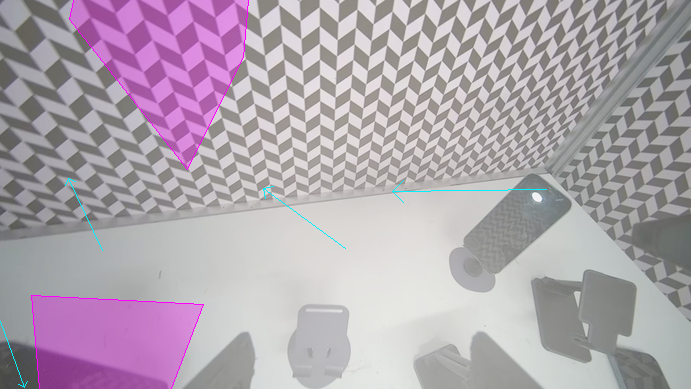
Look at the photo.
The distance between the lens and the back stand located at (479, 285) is 46 cm.
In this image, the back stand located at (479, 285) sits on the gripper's right.
